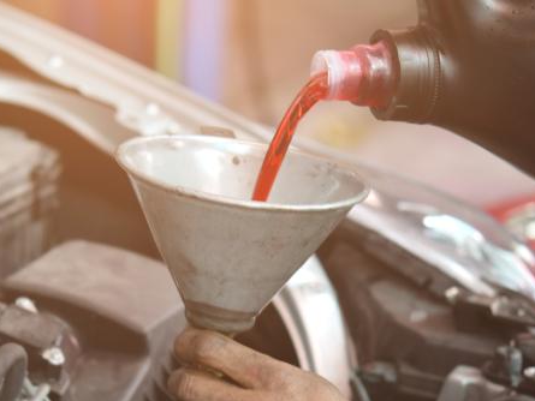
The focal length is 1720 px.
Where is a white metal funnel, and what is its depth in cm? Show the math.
Pixel: (230, 222)
Endpoints: (138, 196), (324, 239)
Apparent size = sqrt((324 - 138)**2 + (239 - 196)**2) = 191 px
Real size ~ 11.7 cm
Distance from the camera = focal length * real size / apparent size = 1720 * 11.7 / 191 = 105.4 cm
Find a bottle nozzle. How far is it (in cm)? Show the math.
Pixel: (358, 73)
Endpoints: (311, 65), (393, 81)
Apparent size = sqrt((393 - 311)**2 + (81 - 65)**2) = 84 px
Real size ~ 5.3 cm
Distance from the camera = focal length * real size / apparent size = 1720 * 5.3 / 84 = 108.5 cm
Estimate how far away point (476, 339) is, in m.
1.362
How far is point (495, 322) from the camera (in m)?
1.360
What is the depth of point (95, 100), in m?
1.575
